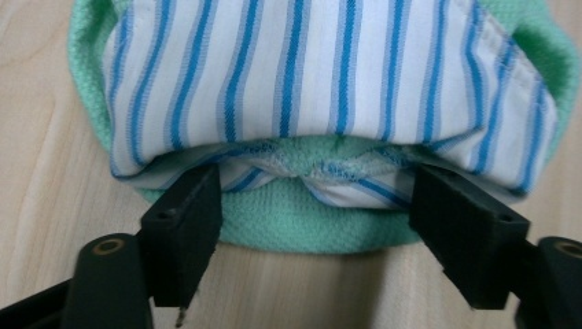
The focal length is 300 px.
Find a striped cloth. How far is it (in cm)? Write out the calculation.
Location: (235, 74)
Edge pixels: (109, 104), (553, 104)
Size in pixels = 553 - 109 = 444 px
Actual size ≈ 12.0 cm
Distance = focal length × actual size / size in pixels = 300 × 12.0 / 444 = 8.1 cm
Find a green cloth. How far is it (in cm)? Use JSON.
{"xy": [277, 221], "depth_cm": 9.6}
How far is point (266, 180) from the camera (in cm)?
9.5
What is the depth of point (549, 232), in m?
0.118
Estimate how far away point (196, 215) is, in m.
0.072
